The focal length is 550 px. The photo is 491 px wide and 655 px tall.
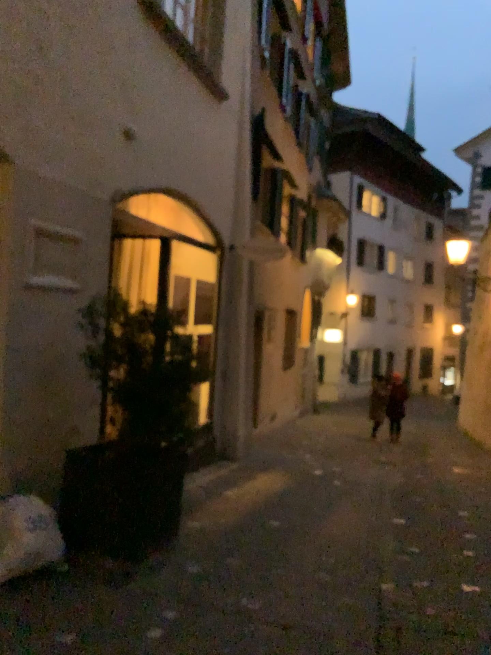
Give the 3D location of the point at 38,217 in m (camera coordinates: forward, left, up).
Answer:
(3.30, 1.23, 0.61)

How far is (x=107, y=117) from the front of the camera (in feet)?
13.0

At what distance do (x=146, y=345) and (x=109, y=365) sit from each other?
0.27 m

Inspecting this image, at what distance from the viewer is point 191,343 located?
3.89 m

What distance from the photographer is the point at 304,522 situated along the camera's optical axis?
4477mm

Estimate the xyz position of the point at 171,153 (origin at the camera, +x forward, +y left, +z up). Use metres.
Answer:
(4.84, 0.64, 1.46)

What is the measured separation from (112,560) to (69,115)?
2756 mm

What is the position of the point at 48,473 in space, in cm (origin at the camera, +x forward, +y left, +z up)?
(365, 129, -101)

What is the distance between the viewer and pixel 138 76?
170 inches

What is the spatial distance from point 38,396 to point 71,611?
4.21 feet

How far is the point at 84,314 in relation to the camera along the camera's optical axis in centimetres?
375

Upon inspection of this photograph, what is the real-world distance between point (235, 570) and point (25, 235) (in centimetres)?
235

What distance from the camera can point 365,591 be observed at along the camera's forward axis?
3291 millimetres

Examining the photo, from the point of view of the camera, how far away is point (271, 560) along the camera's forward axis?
11.8 feet

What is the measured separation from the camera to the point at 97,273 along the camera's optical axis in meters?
3.98

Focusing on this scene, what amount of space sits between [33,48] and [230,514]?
3.52m

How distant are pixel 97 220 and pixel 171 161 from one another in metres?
1.20

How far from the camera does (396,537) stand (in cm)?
434
